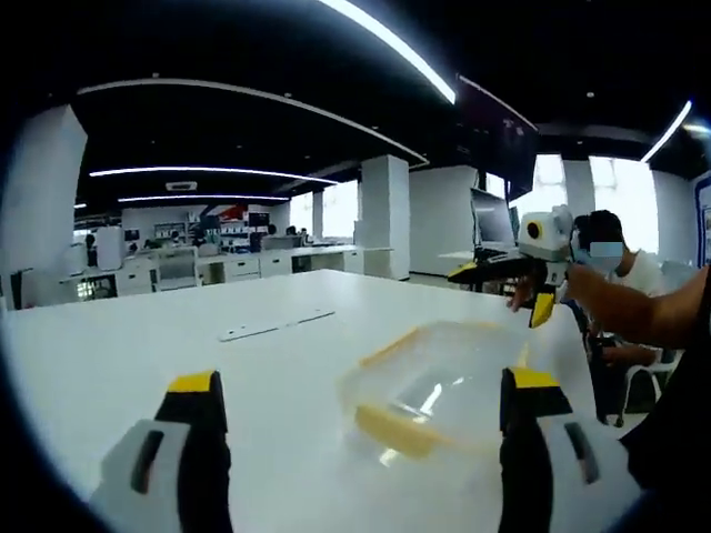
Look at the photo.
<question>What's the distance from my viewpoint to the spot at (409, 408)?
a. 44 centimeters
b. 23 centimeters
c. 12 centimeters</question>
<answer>b</answer>
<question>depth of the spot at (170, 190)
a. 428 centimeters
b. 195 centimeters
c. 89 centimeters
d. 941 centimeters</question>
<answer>a</answer>
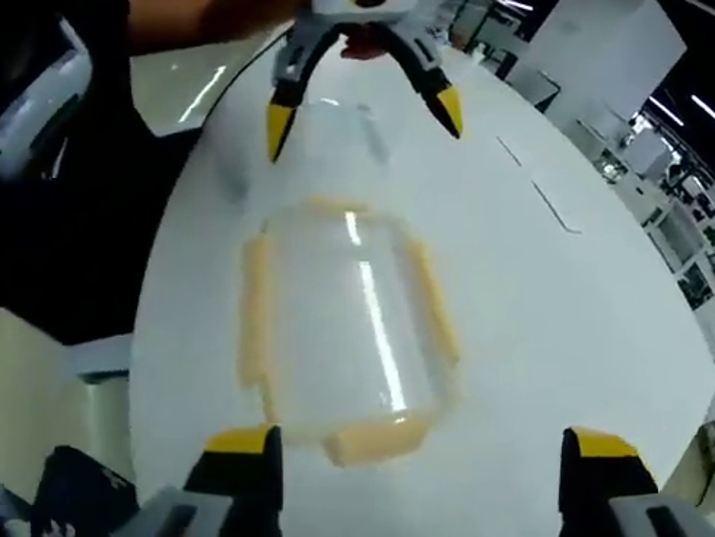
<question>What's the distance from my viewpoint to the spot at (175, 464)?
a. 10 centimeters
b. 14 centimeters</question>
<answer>b</answer>
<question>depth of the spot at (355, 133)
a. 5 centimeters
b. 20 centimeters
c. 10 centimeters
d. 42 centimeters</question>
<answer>d</answer>
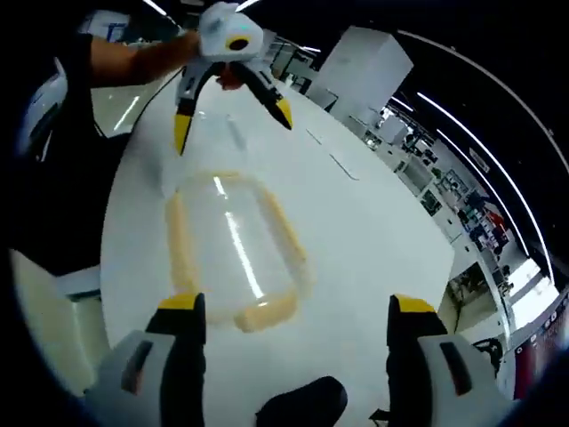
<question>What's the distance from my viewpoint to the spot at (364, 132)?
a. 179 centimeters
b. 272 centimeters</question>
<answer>b</answer>
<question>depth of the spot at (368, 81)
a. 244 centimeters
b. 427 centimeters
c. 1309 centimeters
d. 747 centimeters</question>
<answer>a</answer>
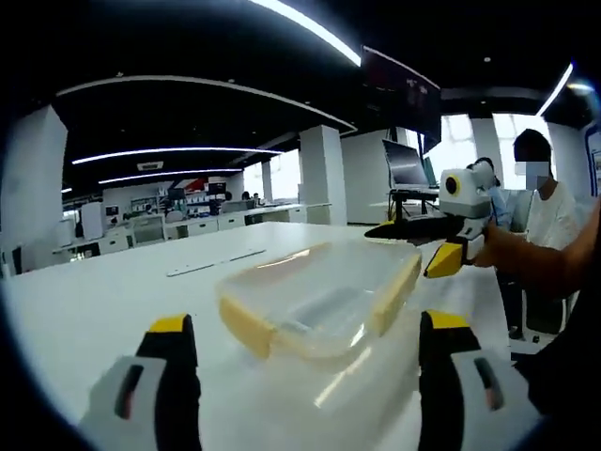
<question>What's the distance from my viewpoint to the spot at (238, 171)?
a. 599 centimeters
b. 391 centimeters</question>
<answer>a</answer>
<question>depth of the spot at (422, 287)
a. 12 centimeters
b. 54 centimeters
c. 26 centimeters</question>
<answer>c</answer>
